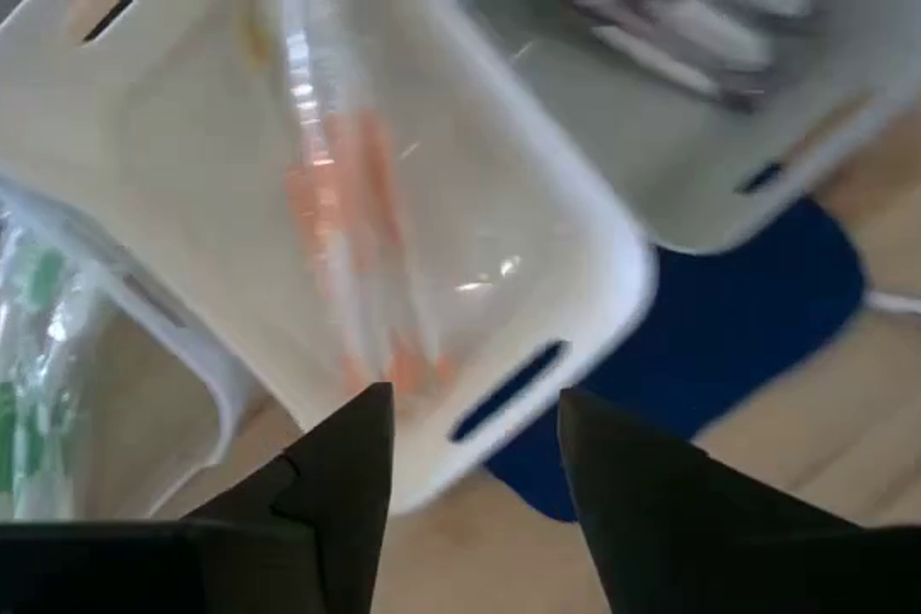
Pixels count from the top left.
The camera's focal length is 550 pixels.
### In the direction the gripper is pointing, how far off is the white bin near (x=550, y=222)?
Roughly 150 millimeters.

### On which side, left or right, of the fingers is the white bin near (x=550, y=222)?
The white bin near (x=550, y=222)? right.

